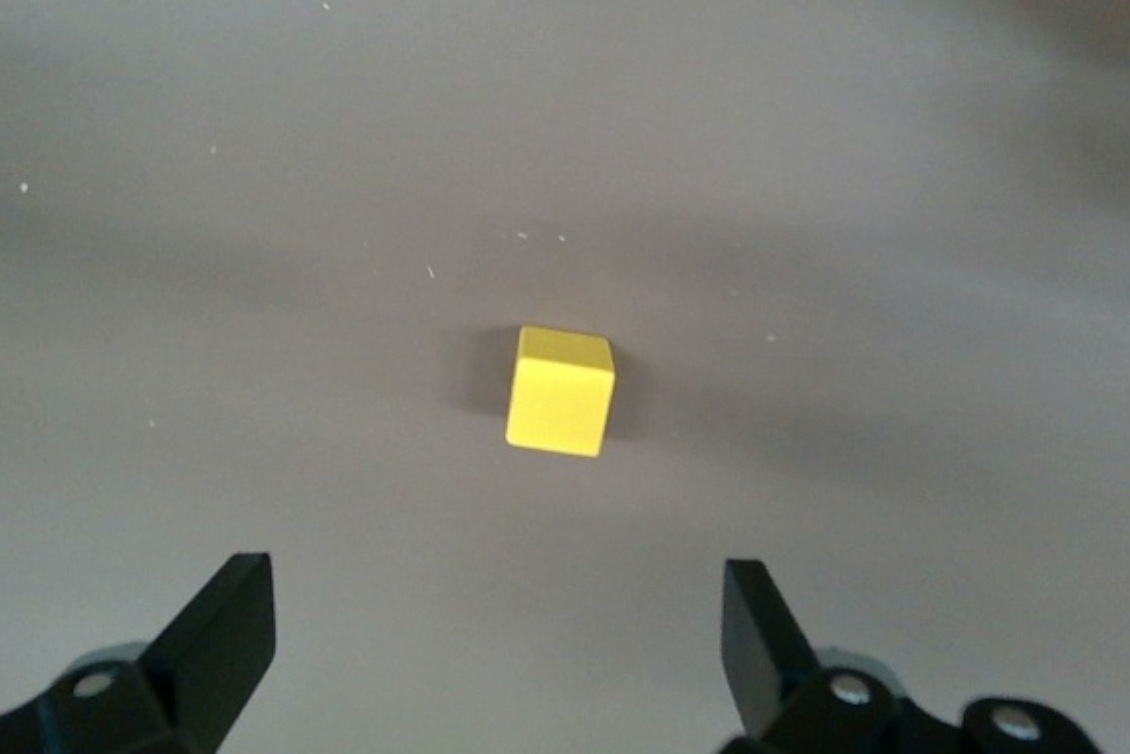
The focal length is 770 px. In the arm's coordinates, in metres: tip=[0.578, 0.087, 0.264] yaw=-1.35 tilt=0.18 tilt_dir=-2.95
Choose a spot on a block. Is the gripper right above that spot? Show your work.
Block: pixel (562, 389)
Where the gripper would land: (533, 265)
Offset right in the image: about 0.014 m
Offset up in the image: about -0.054 m
Image right, in the arm's axes = (cos(yaw), sin(yaw)) = (cos(-1.35), sin(-1.35)) = (0.219, -0.976)
Image up, in the arm's axes = (-sin(yaw), cos(yaw)) = (0.976, 0.219)
Move = offset right * image right + offset up * image up = 0.014 * (0.219, -0.976) + (-0.054) * (0.976, 0.219) = (-0.050, -0.025) m
Target = tip + move = (0.578, 0.087) + (-0.050, -0.025) = (0.528, 0.062) m
Length of the move = sqrt((-0.050)^2 + (-0.025)^2) = 0.056 m
Lined up (within 0.02 m)? 0.056 >= 0.02, so no
